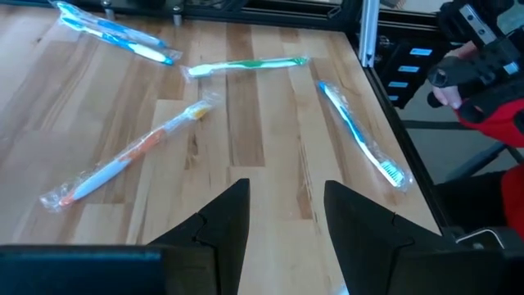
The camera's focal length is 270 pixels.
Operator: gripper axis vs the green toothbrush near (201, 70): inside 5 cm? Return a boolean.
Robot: False
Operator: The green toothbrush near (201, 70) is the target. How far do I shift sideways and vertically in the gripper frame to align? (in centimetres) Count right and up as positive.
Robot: [-10.0, 3.3]
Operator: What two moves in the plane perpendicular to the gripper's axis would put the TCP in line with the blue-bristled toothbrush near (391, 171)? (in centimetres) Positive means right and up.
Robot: [13.5, -7.0]
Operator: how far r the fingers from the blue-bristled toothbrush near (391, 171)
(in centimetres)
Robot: 23.3
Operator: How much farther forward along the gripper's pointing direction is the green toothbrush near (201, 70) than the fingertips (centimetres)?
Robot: 29.2
